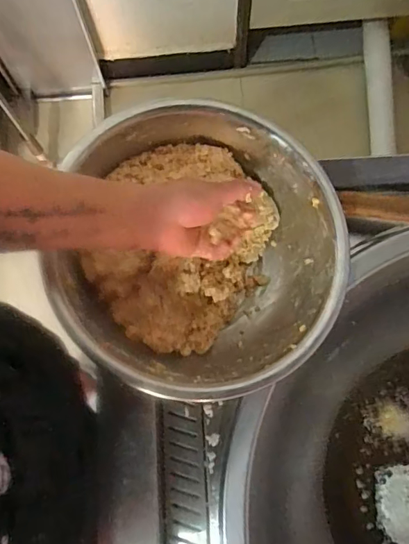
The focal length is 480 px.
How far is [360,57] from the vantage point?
1513 millimetres

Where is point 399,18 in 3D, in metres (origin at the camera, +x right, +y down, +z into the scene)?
(0.594, -0.773, 1.454)

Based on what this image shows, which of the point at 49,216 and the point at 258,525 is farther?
the point at 258,525

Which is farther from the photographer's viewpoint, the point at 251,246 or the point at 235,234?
the point at 251,246

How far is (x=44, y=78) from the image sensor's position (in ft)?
4.979

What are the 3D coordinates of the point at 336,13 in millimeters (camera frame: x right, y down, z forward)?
(383, -752, 1385)

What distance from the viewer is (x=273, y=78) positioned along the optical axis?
155.3cm

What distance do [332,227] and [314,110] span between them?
3.433 ft

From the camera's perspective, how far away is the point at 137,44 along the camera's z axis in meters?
1.430

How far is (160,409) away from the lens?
0.681 meters

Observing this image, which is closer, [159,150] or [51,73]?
[159,150]

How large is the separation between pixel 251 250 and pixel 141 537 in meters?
0.394

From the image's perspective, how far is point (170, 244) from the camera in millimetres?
495

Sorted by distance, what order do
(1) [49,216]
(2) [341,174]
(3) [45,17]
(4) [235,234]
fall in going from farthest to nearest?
(3) [45,17], (2) [341,174], (4) [235,234], (1) [49,216]

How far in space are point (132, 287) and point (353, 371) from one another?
15.69 inches

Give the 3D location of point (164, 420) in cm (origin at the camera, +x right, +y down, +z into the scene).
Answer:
(-5.6, 21.1, 68.3)

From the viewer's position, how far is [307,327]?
59.1 centimetres

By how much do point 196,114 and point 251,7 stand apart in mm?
907

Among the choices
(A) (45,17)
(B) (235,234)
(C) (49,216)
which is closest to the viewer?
(C) (49,216)

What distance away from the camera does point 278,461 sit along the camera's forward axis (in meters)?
0.743

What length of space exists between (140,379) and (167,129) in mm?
324

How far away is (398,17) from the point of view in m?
1.449

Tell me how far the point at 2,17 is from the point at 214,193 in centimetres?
121.3
